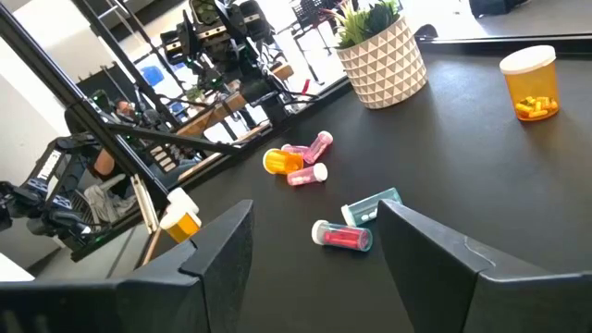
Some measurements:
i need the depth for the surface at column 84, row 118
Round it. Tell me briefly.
The camera sees the surface at column 84, row 118 at a depth of 66cm.
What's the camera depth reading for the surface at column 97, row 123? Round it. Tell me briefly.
The camera sees the surface at column 97, row 123 at a depth of 67cm.
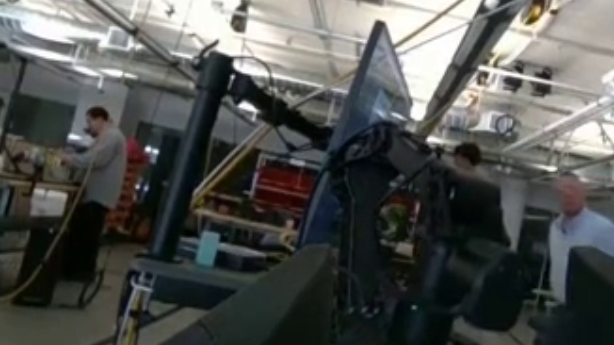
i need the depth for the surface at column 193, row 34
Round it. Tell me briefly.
The camera sees the surface at column 193, row 34 at a depth of 482cm.
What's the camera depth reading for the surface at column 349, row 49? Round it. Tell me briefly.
The camera sees the surface at column 349, row 49 at a depth of 473cm.
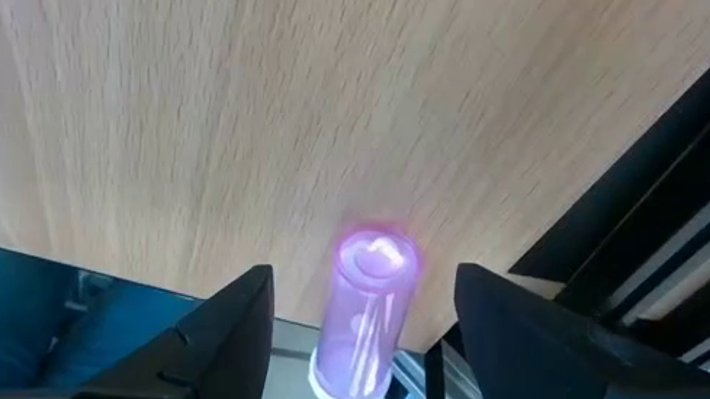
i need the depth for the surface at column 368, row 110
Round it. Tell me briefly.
The camera sees the surface at column 368, row 110 at a depth of 10cm.
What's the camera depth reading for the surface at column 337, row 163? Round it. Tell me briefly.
The camera sees the surface at column 337, row 163 at a depth of 11cm.
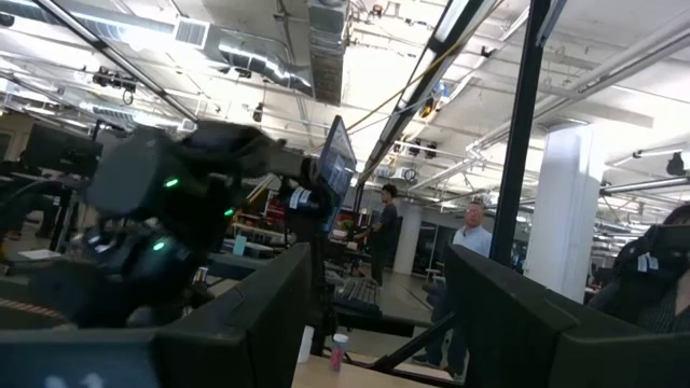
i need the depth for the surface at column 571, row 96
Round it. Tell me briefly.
The camera sees the surface at column 571, row 96 at a depth of 252cm.
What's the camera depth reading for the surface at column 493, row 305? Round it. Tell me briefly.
The camera sees the surface at column 493, row 305 at a depth of 8cm.
